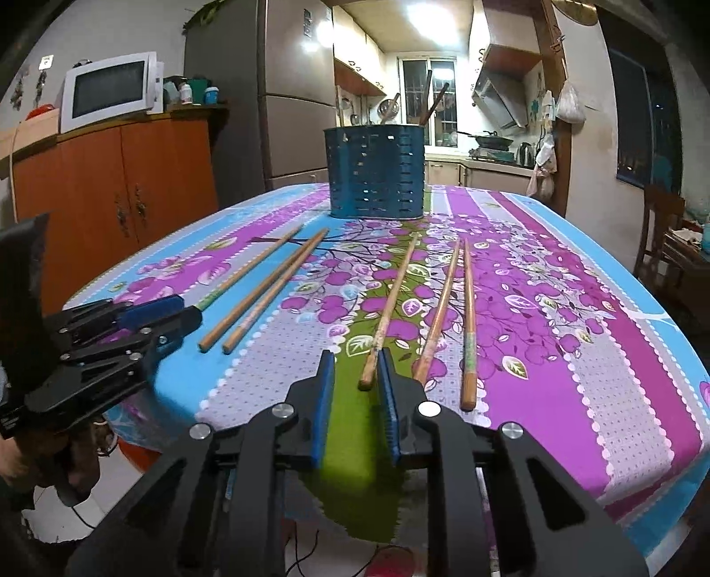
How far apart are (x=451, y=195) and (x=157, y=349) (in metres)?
0.610

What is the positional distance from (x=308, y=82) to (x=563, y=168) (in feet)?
4.548

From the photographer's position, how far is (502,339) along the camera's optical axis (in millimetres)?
150

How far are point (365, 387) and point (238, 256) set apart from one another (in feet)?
0.770

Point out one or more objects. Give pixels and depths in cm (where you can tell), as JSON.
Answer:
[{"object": "blue slotted utensil holder", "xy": [374, 177], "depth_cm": 35.8}, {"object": "orange cabinet", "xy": [124, 191]}, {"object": "fridge", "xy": [292, 97], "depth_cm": 90.5}, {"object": "microwave", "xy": [108, 91]}]

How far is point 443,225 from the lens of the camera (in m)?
0.357

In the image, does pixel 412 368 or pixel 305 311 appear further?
pixel 305 311

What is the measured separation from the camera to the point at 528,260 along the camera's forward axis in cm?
24.9

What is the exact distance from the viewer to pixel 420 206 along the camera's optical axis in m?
0.379

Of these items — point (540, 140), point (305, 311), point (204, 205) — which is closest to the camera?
point (305, 311)

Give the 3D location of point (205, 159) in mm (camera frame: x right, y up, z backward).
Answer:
(-605, 540, -877)

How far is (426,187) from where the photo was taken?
663 mm

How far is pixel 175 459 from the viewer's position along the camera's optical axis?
0.047m

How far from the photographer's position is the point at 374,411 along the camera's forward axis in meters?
0.115

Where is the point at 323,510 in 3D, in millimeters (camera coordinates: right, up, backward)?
(-12, -80, -77)

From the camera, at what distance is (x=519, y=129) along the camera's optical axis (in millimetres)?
1762

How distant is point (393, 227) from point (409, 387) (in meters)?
0.293

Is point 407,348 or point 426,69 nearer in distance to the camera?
point 407,348
